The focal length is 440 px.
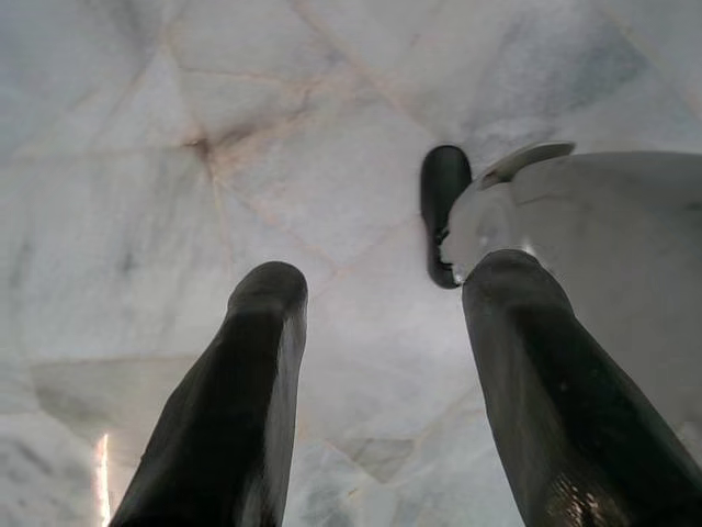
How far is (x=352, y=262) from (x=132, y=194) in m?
0.320

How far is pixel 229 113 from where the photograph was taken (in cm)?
57.8

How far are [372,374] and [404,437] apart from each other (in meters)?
0.121

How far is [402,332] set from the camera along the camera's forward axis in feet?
2.123

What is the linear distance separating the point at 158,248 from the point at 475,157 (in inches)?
17.99

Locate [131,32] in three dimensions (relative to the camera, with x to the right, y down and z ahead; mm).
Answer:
(-276, -287, 549)

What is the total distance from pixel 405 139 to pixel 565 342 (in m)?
0.533

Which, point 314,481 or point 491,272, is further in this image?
point 314,481

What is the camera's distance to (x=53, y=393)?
2.372 feet

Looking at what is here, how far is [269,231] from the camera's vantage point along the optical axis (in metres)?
0.619

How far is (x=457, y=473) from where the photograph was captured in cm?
70.9

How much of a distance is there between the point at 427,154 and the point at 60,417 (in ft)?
2.398

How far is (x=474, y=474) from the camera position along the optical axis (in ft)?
2.322

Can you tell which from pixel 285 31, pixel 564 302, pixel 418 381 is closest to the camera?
pixel 564 302

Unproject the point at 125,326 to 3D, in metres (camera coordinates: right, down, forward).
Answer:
(-0.348, 0.098, 0.677)

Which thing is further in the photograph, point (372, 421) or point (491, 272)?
point (372, 421)

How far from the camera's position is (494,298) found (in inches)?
3.35

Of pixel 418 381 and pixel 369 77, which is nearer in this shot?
pixel 369 77

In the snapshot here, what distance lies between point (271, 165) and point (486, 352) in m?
0.540

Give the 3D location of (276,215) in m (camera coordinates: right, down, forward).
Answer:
(-0.104, -0.065, 0.613)

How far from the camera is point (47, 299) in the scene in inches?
26.35

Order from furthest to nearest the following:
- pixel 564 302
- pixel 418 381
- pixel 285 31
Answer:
1. pixel 418 381
2. pixel 285 31
3. pixel 564 302

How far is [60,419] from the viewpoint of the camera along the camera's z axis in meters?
0.740
